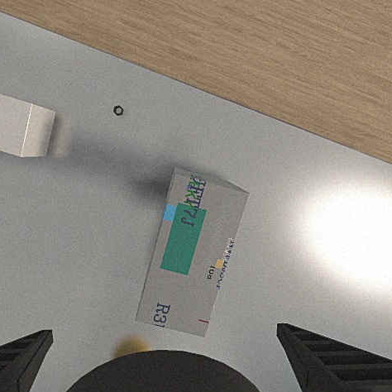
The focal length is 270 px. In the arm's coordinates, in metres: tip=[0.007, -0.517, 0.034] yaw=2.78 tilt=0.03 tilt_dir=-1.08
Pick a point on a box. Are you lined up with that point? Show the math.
Box: at (191, 251)
Spot straight below the gripper: (170, 250)
Error right in the image: about 0.018 m
Error up in the image: about -0.001 m
Image right, in the arm's axes = (cos(yaw), sin(yaw)) = (cos(2.78), sin(2.78)) = (-0.935, 0.354)
Image up, in the arm's axes = (-sin(yaw), cos(yaw)) = (-0.354, -0.935)
Move = error right * image right + error up * image up = 0.018 * (-0.935, 0.354) + (-0.001) * (-0.354, -0.935) = (-0.016, 0.007) m
Target = tip + move = (0.007, -0.517) + (-0.016, 0.007) = (-0.009, -0.510) m
Length of the move = sqrt((-0.016)^2 + 0.007^2) = 0.017 m
Lined up (within 0.02 m)? 0.017 < 0.02, so yes
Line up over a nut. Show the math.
Nut: at (115, 109)
Spot straight below the gripper: (170, 250)
Error right in the image: about -0.060 m
Error up in the image: about 0.129 m
Image right, in the arm's axes = (cos(yaw), sin(yaw)) = (cos(2.78), sin(2.78)) = (-0.935, 0.354)
Image up, in the arm's axes = (-sin(yaw), cos(yaw)) = (-0.354, -0.935)
Move = error right * image right + error up * image up = -0.060 * (-0.935, 0.354) + 0.129 * (-0.354, -0.935) = (0.010, -0.142) m
Target = tip + move = (0.007, -0.517) + (0.010, -0.142) = (0.017, -0.659) m
Length of the move = sqrt(0.010^2 + (-0.142)^2) = 0.142 m
Lined up to begin with (within 0.02 m)? 0.142 >= 0.02, so no
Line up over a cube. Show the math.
Cube: at (11, 125)
Spot straight below the gripper: (170, 250)
Error right in the image: about -0.147 m
Error up in the image: about 0.109 m
Image right, in the arm's axes = (cos(yaw), sin(yaw)) = (cos(2.78), sin(2.78)) = (-0.935, 0.354)
Image up, in the arm's axes = (-sin(yaw), cos(yaw)) = (-0.354, -0.935)
Move = error right * image right + error up * image up = -0.147 * (-0.935, 0.354) + 0.109 * (-0.354, -0.935) = (0.099, -0.154) m
Target = tip + move = (0.007, -0.517) + (0.099, -0.154) = (0.106, -0.671) m
Length of the move = sqrt(0.099^2 + (-0.154)^2) = 0.183 m
Lined up to begin with (within 0.02 m)? 0.183 >= 0.02, so no
